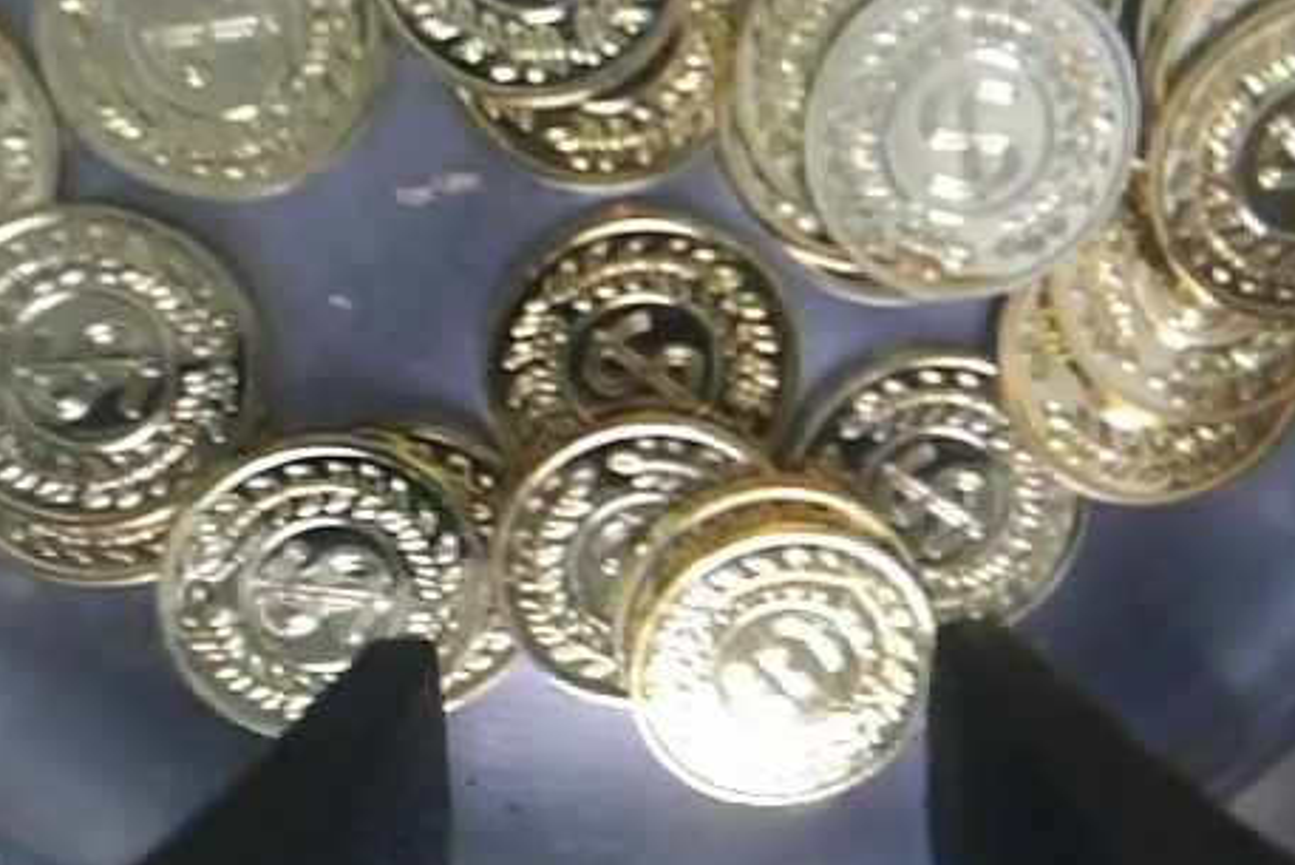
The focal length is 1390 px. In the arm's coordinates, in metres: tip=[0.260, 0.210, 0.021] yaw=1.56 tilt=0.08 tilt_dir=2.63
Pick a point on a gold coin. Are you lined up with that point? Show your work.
Gold coin: pixel (1117, 455)
Going straight down, the gripper lands at: (665, 583)
Error right in the image: about 0.049 m
Error up in the image: about 0.014 m
Image right, in the arm's axes = (cos(yaw), sin(yaw)) = (cos(1.56), sin(1.56)) = (0.011, 1.000)
Image up, in the arm's axes = (-sin(yaw), cos(yaw)) = (-1.000, 0.011)
Move = error right * image right + error up * image up = 0.049 * (0.011, 1.000) + 0.014 * (-1.000, 0.011) = (-0.013, 0.049) m
New position = tip + move = (0.260, 0.210) + (-0.013, 0.049) = (0.247, 0.259) m
Length of the move = sqrt((-0.013)^2 + 0.049^2) = 0.051 m
Lined up (within 0.02 m)? 0.051 >= 0.02, so no
